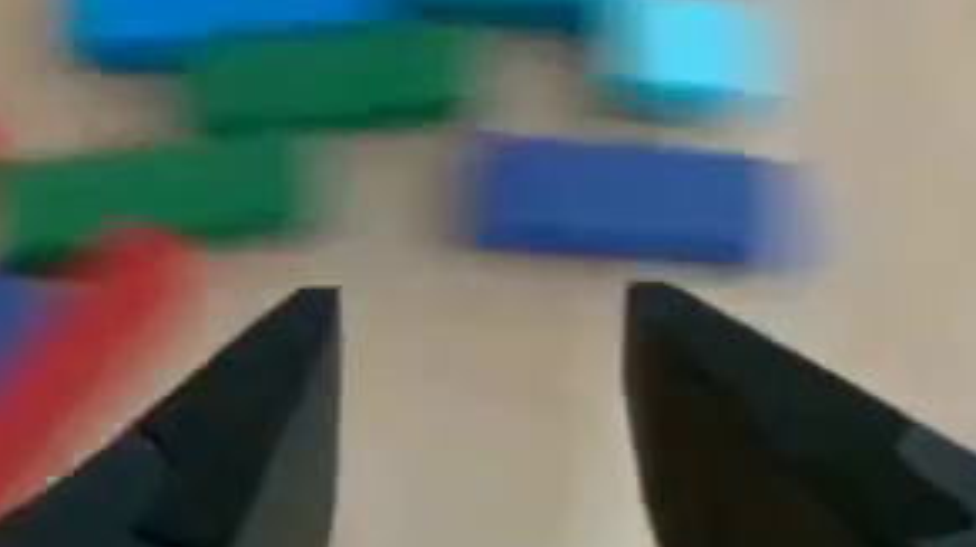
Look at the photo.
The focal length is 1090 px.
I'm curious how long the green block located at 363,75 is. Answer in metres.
0.066
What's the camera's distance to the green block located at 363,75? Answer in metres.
0.263
